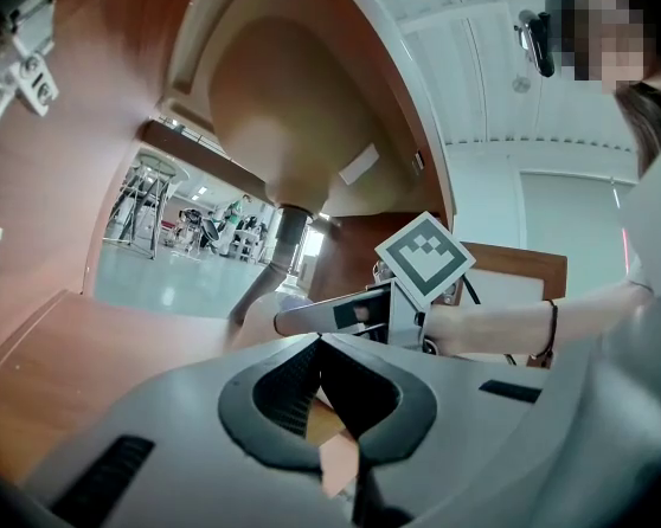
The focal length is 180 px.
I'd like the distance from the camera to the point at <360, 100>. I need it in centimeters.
approximately 14.0 cm
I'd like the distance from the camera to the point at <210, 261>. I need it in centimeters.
approximately 198.8 cm
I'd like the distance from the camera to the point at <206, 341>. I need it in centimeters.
approximately 17.0 cm
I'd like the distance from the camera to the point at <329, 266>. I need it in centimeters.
approximately 56.0 cm
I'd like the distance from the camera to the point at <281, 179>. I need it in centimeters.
approximately 23.3 cm
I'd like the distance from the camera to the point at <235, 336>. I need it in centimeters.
approximately 20.6 cm
